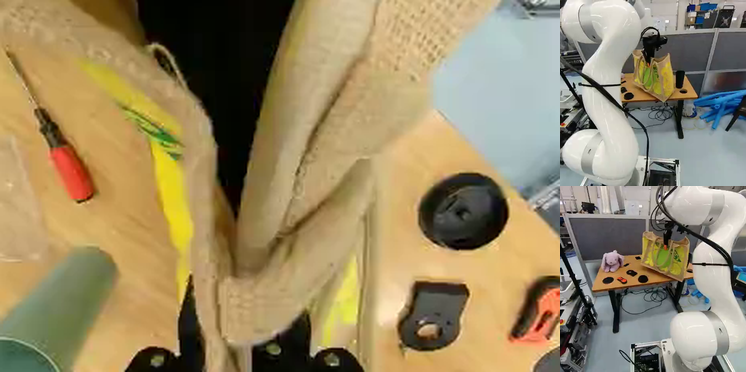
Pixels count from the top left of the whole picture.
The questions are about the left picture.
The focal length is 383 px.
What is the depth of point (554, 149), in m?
1.088
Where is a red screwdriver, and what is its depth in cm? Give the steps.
Position in the image: (73, 170)
Endpoints: (14, 55), (86, 199)
Size in the image = sqrt((86 - 14)**2 + (199 - 55)**2) = 161 px
Physical size ~ 17.0 cm
Distance = focal length * physical size / size in the image = 383 * 17.0 / 161 = 40.4 cm
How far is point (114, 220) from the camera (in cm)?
47.5
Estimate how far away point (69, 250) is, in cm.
49.8
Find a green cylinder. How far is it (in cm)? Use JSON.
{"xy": [42, 326], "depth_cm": 35.6}
